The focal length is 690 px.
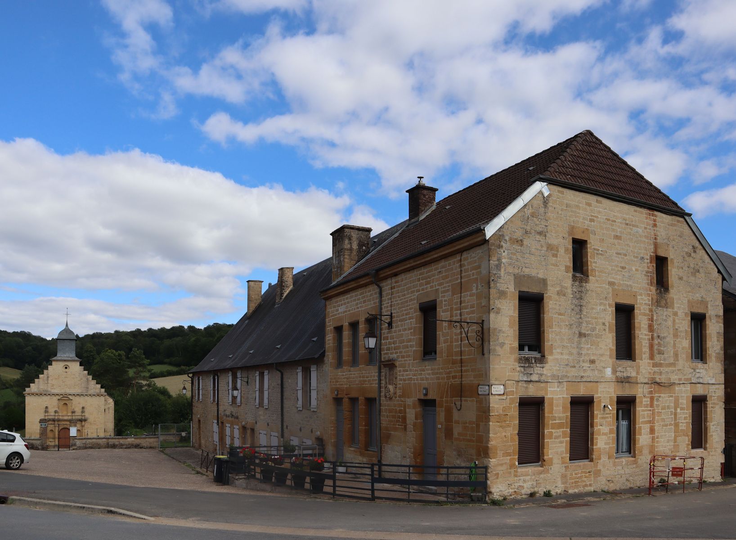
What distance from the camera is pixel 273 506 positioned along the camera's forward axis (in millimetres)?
14289

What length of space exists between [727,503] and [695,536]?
415 centimetres

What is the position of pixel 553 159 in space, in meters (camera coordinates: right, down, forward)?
(4.46, -2.66, 16.58)

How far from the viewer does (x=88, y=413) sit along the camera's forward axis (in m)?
52.4

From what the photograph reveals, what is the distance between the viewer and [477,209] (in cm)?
1681

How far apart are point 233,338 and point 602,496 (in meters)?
28.1

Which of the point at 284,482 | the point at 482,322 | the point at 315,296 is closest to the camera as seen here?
the point at 482,322

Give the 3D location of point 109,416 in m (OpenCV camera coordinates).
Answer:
(-19.99, 11.32, 53.28)

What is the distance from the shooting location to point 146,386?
76.9 meters

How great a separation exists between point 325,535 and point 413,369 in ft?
22.9

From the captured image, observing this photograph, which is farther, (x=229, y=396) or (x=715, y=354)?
(x=229, y=396)

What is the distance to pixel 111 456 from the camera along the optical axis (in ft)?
124

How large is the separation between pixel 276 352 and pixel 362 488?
13.6m

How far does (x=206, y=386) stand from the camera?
39.7 m

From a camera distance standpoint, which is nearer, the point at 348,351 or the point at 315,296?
the point at 348,351

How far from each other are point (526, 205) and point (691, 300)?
6102 mm

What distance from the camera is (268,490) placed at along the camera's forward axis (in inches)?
733

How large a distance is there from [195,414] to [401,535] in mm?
34250

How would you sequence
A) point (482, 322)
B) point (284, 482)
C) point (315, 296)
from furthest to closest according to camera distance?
point (315, 296), point (284, 482), point (482, 322)

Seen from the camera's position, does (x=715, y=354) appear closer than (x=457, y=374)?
No

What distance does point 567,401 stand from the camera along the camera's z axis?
15148mm

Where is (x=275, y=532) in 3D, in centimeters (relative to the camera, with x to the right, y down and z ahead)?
(-145, 410, 1077)

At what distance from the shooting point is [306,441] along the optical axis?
944 inches
